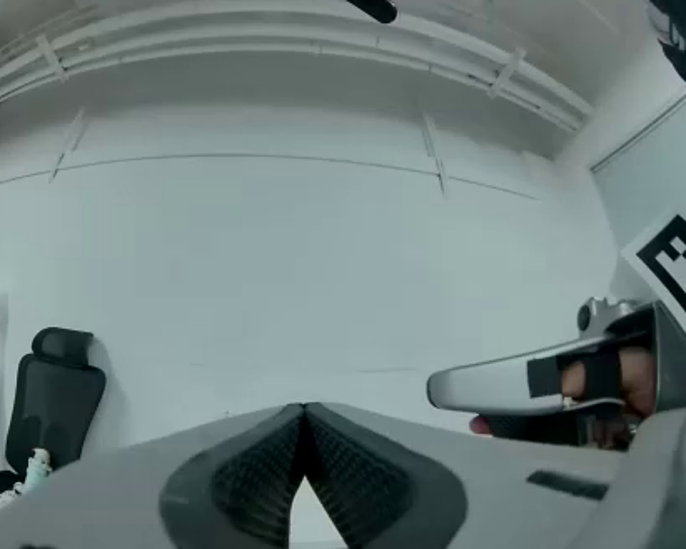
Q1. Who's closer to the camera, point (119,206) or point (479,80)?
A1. point (119,206)

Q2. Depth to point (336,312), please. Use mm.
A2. 1135

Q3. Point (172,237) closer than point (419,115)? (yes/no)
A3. Yes

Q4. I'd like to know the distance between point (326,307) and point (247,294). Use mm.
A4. 361

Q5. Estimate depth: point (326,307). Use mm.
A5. 1131

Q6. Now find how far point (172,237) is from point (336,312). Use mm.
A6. 882

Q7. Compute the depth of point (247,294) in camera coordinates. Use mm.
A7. 1066

